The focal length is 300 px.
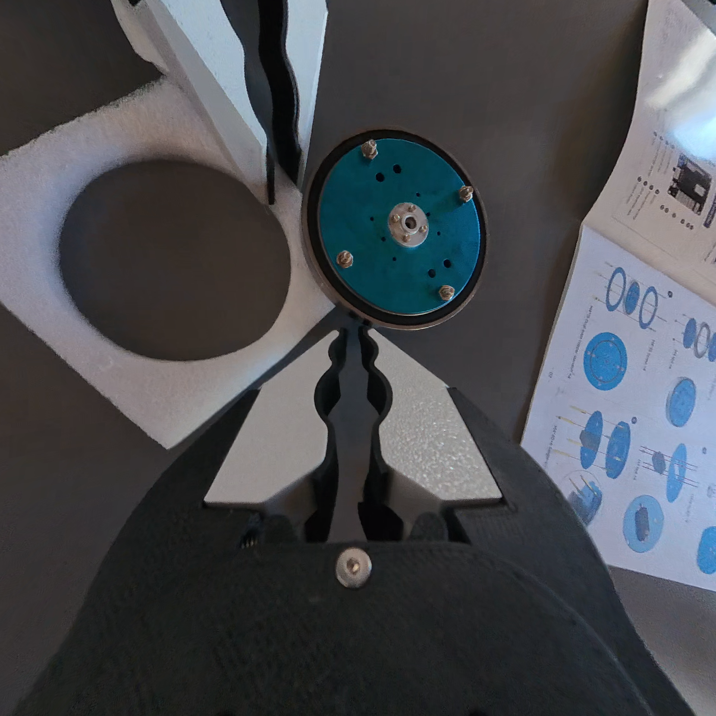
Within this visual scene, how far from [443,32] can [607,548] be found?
13.49 inches

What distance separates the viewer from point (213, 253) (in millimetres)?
140

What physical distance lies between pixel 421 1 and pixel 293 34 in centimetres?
12.0

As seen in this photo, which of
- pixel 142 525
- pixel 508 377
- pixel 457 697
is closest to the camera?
pixel 457 697

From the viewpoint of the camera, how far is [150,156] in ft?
0.44

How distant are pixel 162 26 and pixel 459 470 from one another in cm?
14.8

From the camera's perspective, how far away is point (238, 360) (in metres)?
0.14

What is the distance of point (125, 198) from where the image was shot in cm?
13.1

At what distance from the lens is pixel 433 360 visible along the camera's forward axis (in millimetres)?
171

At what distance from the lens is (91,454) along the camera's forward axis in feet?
0.41

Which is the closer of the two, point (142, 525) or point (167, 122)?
point (142, 525)

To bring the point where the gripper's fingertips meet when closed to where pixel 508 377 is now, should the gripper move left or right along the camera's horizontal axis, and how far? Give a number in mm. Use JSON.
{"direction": "right", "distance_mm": 95}

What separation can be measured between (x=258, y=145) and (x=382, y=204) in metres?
0.06

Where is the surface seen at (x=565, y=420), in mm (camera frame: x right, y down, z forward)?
(136, 41, 197)

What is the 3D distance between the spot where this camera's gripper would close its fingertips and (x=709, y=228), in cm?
27.3

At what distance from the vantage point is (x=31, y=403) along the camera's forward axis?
0.12 metres

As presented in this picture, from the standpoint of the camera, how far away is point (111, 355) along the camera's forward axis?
12.3cm

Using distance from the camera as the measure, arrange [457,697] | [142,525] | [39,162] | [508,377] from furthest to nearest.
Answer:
[508,377] > [39,162] > [142,525] > [457,697]

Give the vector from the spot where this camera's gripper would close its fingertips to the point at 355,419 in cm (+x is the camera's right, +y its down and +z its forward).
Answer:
(0.0, 4.6, 0.5)

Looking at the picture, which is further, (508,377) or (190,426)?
(508,377)

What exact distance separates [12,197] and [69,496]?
0.12 m

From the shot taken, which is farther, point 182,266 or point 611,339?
point 611,339

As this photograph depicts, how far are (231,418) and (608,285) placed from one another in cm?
24.9

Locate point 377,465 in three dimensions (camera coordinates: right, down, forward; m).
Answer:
(0.005, 0.026, 0.072)

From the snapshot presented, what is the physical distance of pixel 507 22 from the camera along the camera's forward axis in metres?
0.19

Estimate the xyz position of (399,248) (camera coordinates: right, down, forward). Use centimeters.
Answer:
(1.9, -5.0, 13.8)

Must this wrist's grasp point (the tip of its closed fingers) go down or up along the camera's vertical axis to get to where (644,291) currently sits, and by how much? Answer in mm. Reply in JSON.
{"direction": "up", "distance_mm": 35}
